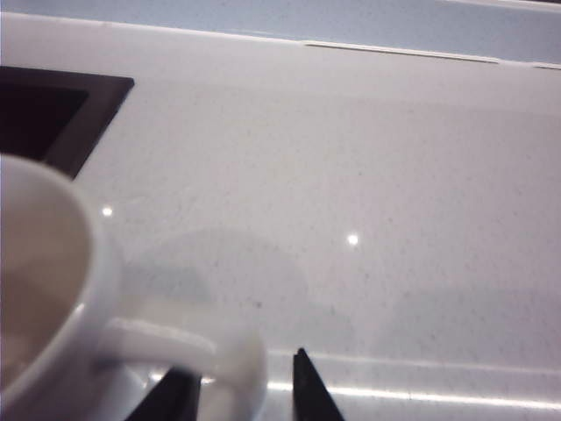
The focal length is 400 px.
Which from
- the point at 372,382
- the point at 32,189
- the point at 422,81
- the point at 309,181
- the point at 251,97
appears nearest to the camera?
the point at 32,189

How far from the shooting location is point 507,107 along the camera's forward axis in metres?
0.342

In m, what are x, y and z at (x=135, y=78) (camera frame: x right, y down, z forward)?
(-0.120, -0.105, 0.320)

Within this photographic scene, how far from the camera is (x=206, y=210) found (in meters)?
0.226

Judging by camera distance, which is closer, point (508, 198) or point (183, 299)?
point (183, 299)

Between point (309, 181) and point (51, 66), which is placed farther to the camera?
point (51, 66)

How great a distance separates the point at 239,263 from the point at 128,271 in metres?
0.053

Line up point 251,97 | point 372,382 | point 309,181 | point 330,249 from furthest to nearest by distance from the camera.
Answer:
point 251,97 → point 309,181 → point 330,249 → point 372,382

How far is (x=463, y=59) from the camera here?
1.310ft

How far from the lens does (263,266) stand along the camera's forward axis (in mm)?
202

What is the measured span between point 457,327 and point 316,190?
108 mm

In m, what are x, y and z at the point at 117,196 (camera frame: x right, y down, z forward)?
(-0.096, -0.007, 0.227)

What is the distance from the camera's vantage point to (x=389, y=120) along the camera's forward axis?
312 mm

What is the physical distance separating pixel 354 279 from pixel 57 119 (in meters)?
0.221

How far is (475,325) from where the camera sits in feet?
0.621

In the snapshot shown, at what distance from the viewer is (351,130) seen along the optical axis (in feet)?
0.973

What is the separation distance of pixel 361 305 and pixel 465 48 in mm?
317

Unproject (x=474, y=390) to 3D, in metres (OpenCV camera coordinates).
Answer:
(0.079, 0.076, 0.168)

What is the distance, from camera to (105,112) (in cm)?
27.9

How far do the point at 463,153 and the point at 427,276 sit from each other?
12.3 centimetres

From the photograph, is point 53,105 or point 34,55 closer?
point 53,105

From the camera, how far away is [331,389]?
0.532 ft

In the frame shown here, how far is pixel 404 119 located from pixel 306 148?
92 mm
